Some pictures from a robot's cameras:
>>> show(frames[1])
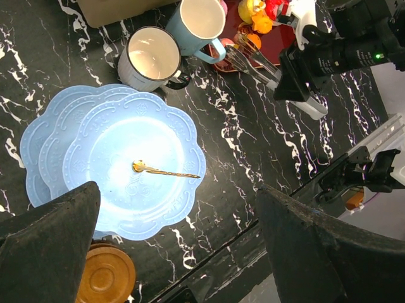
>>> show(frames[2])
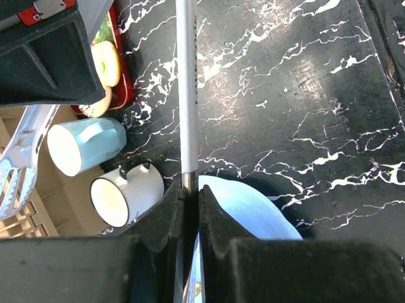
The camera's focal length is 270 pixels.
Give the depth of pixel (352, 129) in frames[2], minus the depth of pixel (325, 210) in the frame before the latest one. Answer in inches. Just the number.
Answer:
-15.8
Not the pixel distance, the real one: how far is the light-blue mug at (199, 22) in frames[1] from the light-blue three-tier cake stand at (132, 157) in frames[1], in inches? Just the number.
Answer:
10.9
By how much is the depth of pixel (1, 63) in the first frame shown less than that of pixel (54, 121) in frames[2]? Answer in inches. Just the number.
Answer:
3.5
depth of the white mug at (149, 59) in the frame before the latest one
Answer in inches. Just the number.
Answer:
16.6
